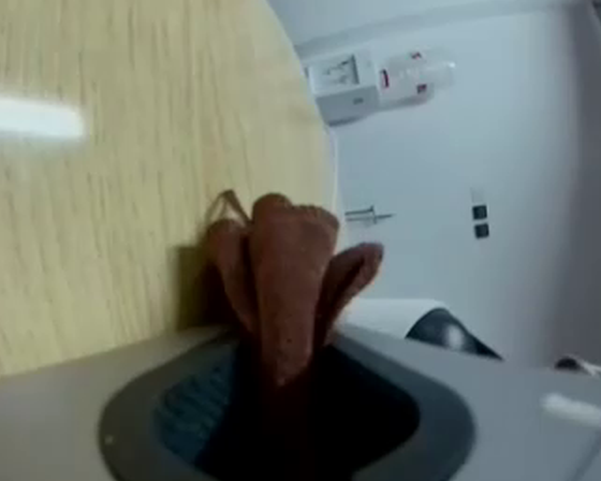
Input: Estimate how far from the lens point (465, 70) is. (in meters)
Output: 1.39
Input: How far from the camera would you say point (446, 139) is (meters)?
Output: 1.52
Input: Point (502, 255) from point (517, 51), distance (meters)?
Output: 1.24
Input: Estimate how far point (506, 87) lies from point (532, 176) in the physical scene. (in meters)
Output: 0.56
